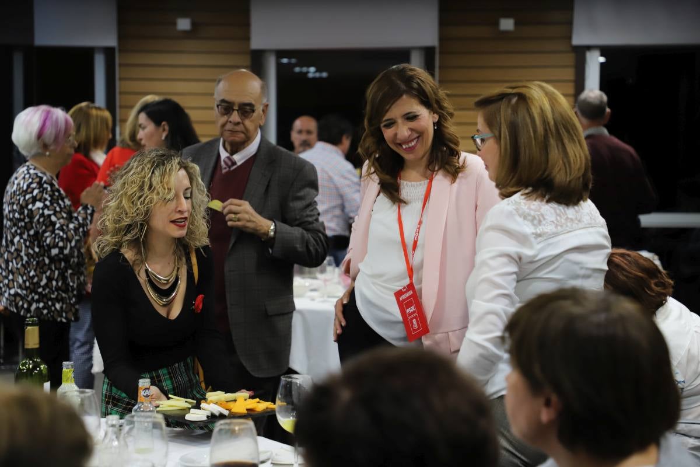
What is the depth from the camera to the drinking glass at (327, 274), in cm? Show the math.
Edge pixels: (326, 257), (331, 296)
Real size across the view ~ 23.3 cm
Apparent size = sqrt((331 - 326)**2 + (296 - 257)**2) = 39 px
Focal length ~ 770 px
Distance = focal length * real size / apparent size = 770 * 23.3 / 39 = 460.0 cm
